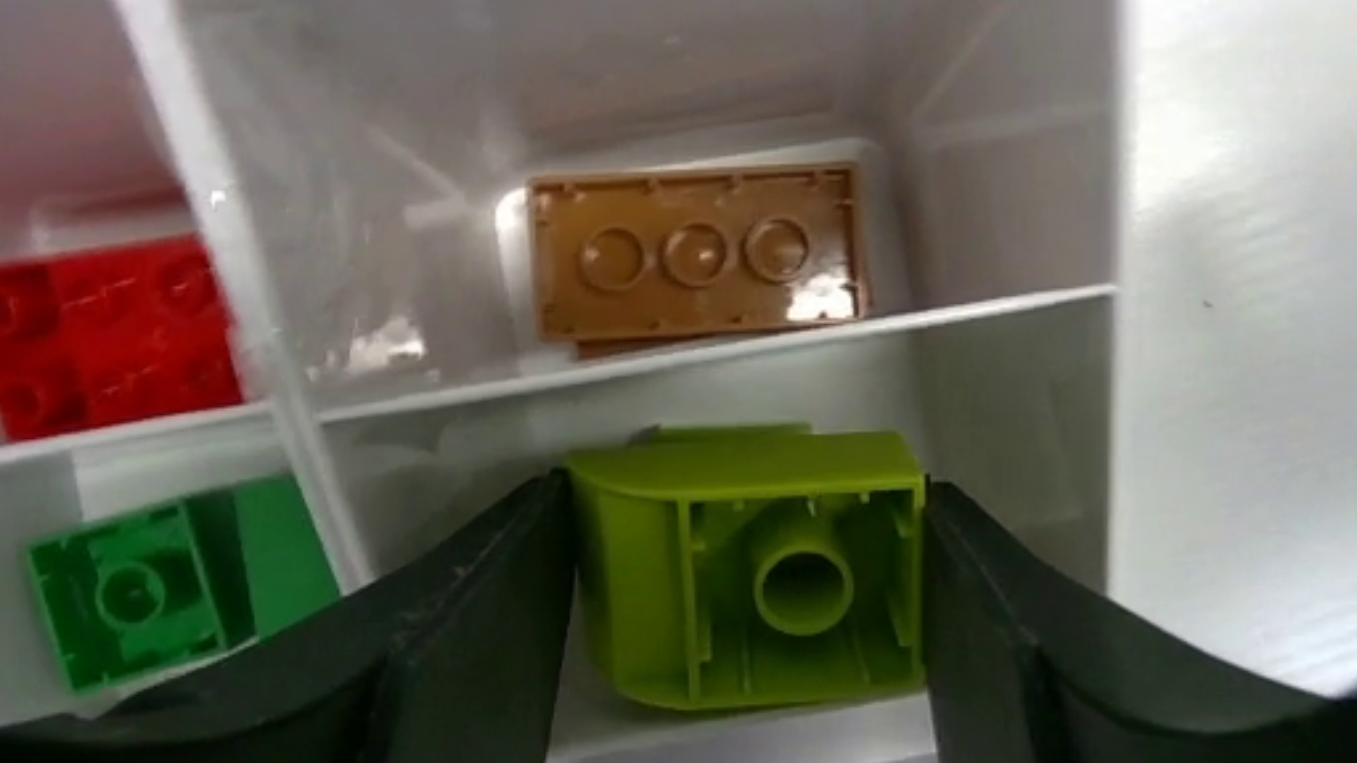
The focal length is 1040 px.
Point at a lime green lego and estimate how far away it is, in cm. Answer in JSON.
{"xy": [746, 555], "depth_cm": 13.3}
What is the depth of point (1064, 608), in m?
0.094
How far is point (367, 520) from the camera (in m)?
0.124
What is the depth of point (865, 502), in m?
0.133
